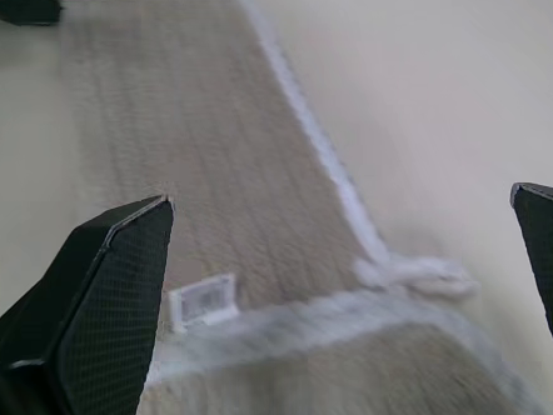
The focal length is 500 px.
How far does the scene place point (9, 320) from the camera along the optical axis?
6.2cm

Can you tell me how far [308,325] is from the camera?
167 millimetres

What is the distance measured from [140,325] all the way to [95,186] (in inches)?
4.90

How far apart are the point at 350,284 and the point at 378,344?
23 millimetres

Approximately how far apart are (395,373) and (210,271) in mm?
71

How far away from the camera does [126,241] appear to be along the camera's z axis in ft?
0.26

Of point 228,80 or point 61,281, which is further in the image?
point 228,80

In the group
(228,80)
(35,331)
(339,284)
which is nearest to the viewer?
(35,331)

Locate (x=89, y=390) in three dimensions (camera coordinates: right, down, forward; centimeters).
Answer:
(-2.4, 2.3, 6.5)

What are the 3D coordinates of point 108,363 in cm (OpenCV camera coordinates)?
(-2.3, 2.1, 7.0)

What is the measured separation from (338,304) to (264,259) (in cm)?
3.1

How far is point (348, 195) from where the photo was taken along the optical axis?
0.685 ft

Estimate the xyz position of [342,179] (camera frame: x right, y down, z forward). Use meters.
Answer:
(0.029, -0.012, 0.215)

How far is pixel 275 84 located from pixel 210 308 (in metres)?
0.13

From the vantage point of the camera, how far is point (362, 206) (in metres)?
0.21

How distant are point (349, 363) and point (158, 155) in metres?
0.11

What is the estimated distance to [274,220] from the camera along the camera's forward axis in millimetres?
194

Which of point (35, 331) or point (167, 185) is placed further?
point (167, 185)

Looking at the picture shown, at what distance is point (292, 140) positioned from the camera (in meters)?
0.23

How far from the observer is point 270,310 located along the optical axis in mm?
170

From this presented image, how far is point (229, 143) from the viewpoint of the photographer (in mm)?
217

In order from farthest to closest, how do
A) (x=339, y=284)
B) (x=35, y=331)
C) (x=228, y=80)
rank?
(x=228, y=80) > (x=339, y=284) > (x=35, y=331)

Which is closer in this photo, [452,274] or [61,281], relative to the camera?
[61,281]
